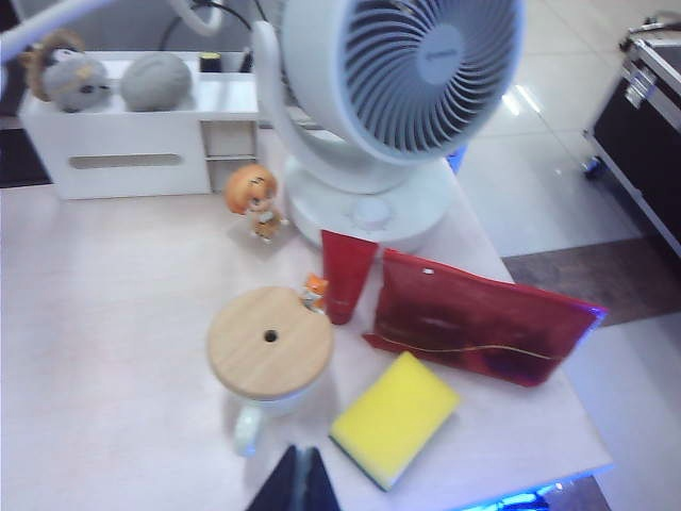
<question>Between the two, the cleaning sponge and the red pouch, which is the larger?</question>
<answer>The red pouch</answer>
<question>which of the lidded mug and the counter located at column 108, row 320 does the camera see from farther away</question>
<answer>The counter</answer>
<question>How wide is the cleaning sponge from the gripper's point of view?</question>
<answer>6.7 cm</answer>
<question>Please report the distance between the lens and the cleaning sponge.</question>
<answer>42.2 cm</answer>
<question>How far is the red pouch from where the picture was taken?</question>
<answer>46.1 cm</answer>
